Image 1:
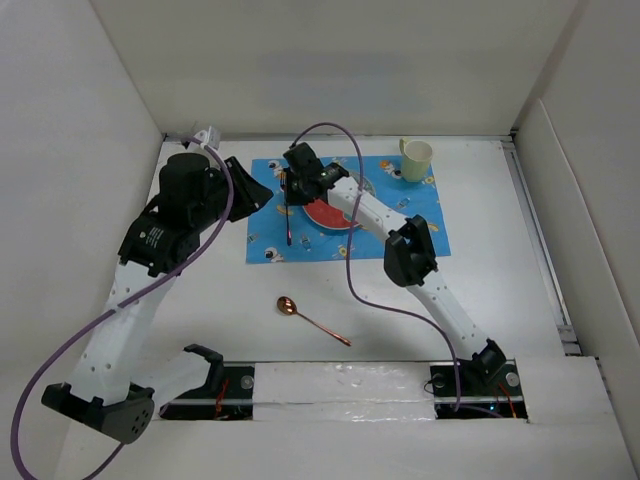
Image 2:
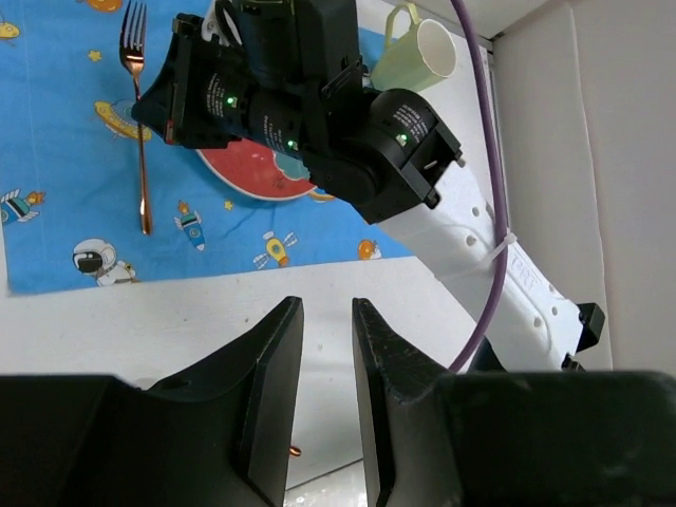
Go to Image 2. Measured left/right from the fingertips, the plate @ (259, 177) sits 9.0 centimetres left.
